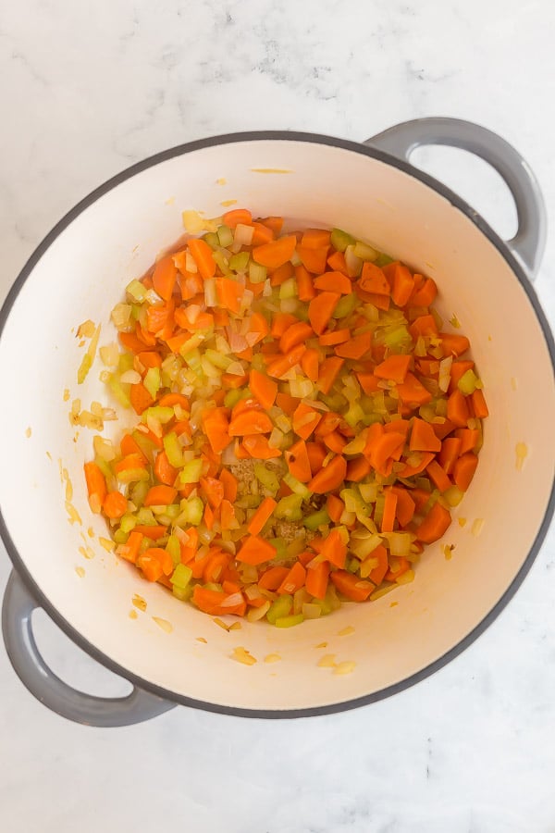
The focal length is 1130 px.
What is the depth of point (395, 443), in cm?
55.0
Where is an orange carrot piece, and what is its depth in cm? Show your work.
Pixel: (95, 486)
Edge pixels: (92, 461), (98, 513)
Size in pixels = √((98 - 92)² + (513 - 461)²) = 52 px
Physical size ≈ 2.6 cm
Depth = focal length · physical size / size in pixels = 1130 · 2.6 / 52 = 56.5 cm
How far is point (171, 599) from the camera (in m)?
0.552
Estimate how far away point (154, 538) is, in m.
0.559
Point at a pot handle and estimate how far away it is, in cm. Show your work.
Pixel: (491, 155)
Edge pixels: (415, 118), (545, 226)
Size in pixels = √((545 - 415)² + (226 - 118)²) = 169 px
Physical size ≈ 7.1 cm
Depth = focal length · physical size / size in pixels = 1130 · 7.1 / 169 = 47.5 cm
